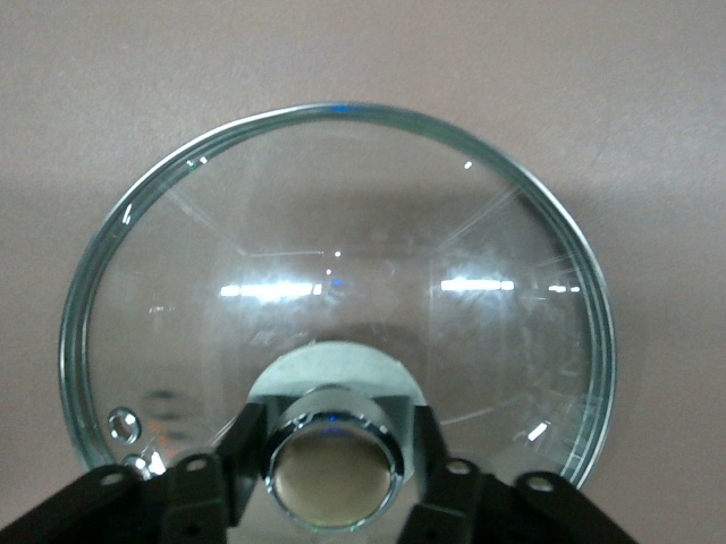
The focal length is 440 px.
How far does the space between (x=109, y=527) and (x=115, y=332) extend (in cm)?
10.5

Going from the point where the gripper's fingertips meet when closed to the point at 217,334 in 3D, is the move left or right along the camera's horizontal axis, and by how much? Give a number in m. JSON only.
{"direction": "left", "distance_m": 0.055}

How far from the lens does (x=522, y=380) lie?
19.7 cm

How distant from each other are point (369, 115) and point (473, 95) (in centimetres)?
4.3

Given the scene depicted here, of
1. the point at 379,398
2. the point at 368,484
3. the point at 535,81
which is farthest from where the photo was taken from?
the point at 535,81

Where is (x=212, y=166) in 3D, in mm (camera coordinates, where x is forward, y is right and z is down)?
(176, -62, -45)

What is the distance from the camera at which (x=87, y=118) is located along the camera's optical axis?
0.566ft

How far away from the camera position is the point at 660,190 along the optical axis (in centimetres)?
18.6

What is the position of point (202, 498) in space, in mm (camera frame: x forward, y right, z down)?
(95, -36, 48)

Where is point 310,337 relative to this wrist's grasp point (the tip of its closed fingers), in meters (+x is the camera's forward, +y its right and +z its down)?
(0.023, -0.014, -0.037)

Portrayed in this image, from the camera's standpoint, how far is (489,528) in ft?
0.34

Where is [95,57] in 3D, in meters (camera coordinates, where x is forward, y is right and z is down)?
(0.168, -0.105, -0.085)

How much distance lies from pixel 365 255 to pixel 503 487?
0.10 metres

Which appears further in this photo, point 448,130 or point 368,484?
point 448,130

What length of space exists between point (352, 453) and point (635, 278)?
14.8 centimetres

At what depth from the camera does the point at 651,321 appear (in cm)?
19.8

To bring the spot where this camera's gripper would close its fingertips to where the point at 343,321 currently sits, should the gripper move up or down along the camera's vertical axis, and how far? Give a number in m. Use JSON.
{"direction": "up", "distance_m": 0.043}

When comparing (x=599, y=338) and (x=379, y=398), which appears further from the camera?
(x=599, y=338)

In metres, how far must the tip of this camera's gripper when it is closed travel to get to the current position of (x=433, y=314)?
0.07

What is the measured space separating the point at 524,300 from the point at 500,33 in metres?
0.11

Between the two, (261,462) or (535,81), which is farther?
(535,81)

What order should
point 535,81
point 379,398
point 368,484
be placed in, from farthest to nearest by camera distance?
point 535,81
point 379,398
point 368,484

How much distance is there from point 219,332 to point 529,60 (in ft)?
0.56

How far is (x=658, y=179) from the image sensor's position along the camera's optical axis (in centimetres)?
18.5

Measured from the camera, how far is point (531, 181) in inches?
7.08

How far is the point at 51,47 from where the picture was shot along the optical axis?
0.17m

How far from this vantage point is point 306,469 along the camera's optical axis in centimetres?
13.0
